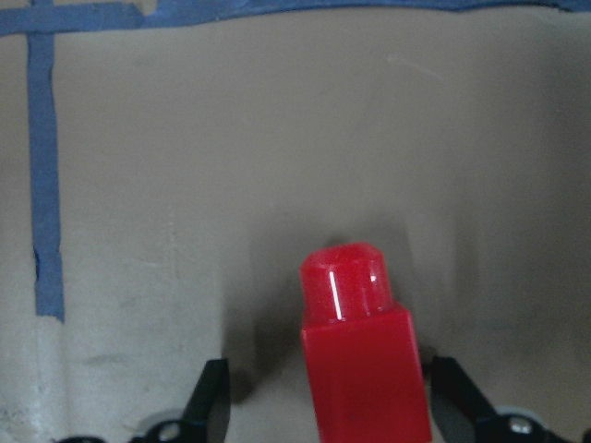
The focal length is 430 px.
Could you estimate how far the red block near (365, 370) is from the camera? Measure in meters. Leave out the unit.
0.120
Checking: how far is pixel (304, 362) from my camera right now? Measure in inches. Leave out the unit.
5.9
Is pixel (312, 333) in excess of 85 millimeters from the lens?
yes
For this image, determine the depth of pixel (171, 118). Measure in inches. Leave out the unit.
5.9
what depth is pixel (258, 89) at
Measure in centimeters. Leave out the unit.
14.9
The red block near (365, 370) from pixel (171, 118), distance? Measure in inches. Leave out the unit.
4.1
